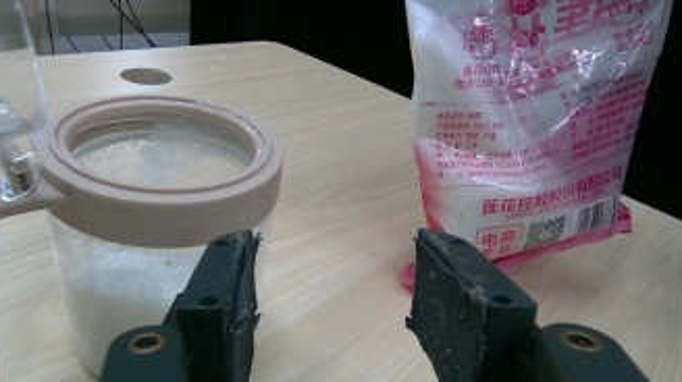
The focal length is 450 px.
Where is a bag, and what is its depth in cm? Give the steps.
Pixel: (527, 117)
Opposite edges: (414, 124), (637, 124)
Span in the image = 637 − 414 = 223 px
True span ≈ 11.8 cm
Depth = focal length × true span / span in the image = 450 × 11.8 / 223 = 23.8 cm
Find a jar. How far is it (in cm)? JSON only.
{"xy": [156, 223], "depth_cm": 12.4}
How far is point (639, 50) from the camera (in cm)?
22.2
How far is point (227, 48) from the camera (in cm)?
58.6
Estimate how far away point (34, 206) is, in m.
0.121
